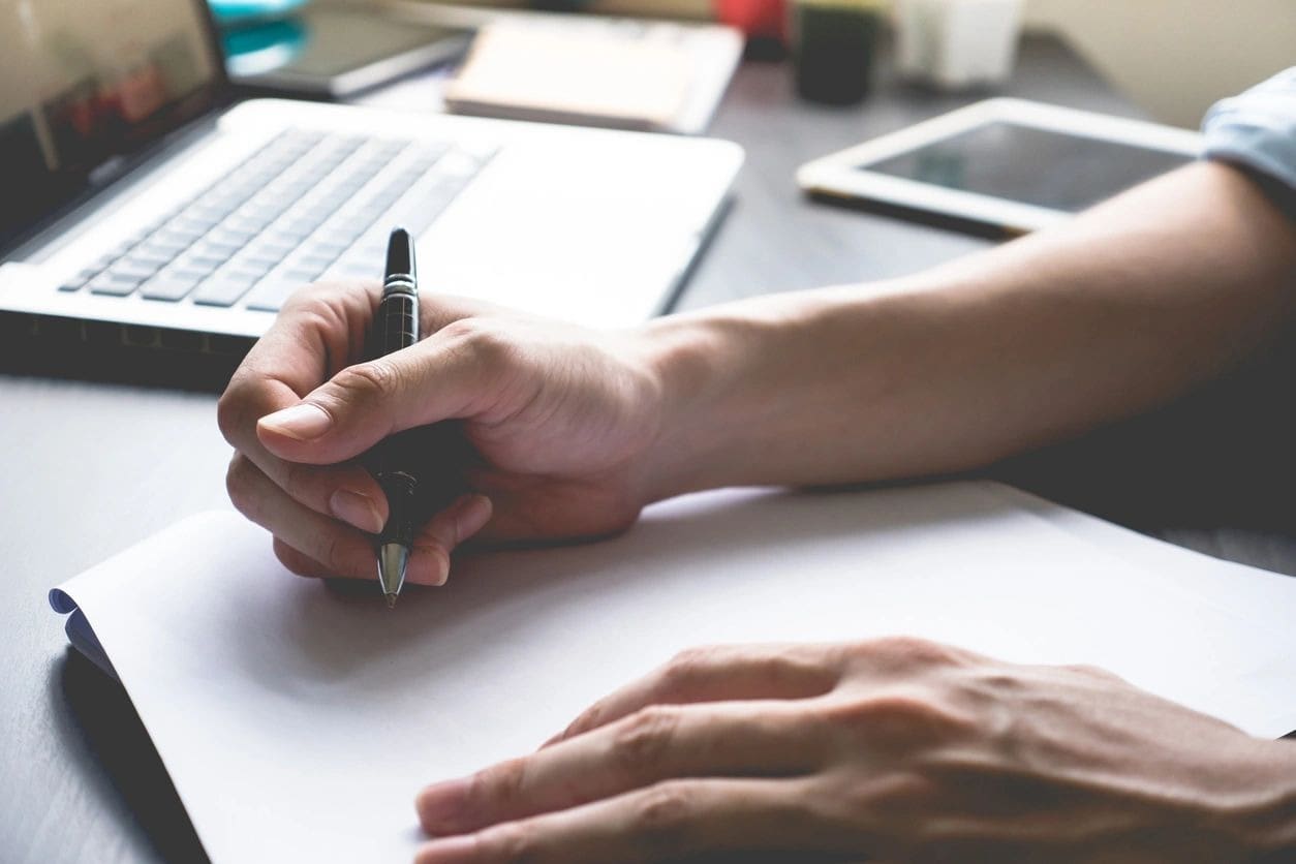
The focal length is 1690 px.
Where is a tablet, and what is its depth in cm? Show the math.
Location: (999, 164)
Edges: (797, 180), (1198, 149)
Span in pixels = √((1198 − 797)² + (180 − 149)²) = 402 px
Real span ≈ 19.6 cm
Depth = focal length × real span / span in pixels = 1690 × 19.6 / 402 = 82.4 cm
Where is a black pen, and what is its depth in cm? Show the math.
Location: (396, 449)
Edges: (391, 607), (398, 228)
Span in pixels = √((398 − 391)² + (607 − 228)²) = 379 px
Real span ≈ 12.9 cm
Depth = focal length × real span / span in pixels = 1690 × 12.9 / 379 = 57.5 cm
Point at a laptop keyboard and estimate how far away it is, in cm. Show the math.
Location: (289, 219)
Edges: (60, 289), (491, 153)
Span in pixels = √((491 − 60)² + (289 − 153)²) = 452 px
Real span ≈ 19.1 cm
Depth = focal length × real span / span in pixels = 1690 × 19.1 / 452 = 71.4 cm
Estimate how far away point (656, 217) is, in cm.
73.9
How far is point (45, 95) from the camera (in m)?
0.71
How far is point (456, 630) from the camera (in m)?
0.56
